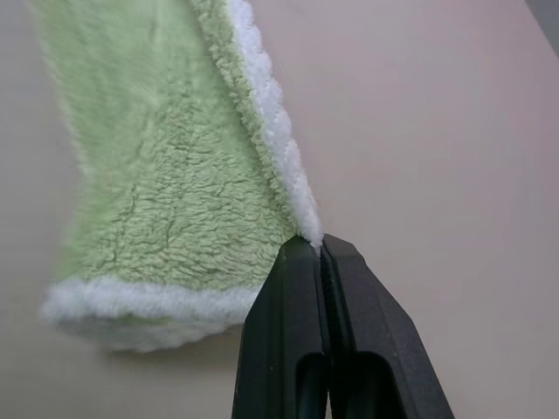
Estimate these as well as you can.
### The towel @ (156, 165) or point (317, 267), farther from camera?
The towel @ (156, 165) is deeper.

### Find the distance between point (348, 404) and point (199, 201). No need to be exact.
My estimate is 0.06 metres.

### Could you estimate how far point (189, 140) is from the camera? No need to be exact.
Maybe 0.11 metres.

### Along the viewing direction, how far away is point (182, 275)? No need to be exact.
The depth is 0.09 metres.

